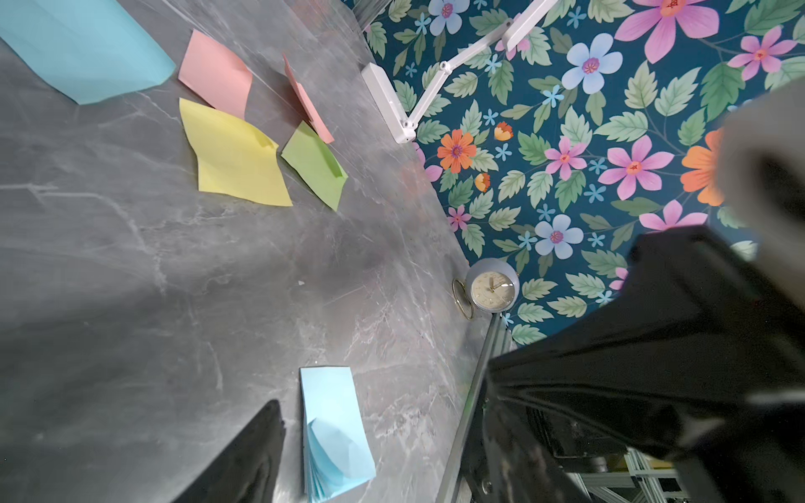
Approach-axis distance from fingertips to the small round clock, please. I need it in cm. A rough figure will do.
34
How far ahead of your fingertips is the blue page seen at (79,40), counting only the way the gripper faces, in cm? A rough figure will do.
14
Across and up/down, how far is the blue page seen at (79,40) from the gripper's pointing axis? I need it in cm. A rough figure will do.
18 left, then 12 up
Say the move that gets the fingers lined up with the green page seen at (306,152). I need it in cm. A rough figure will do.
9 left, then 4 up
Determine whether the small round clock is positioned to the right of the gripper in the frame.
yes
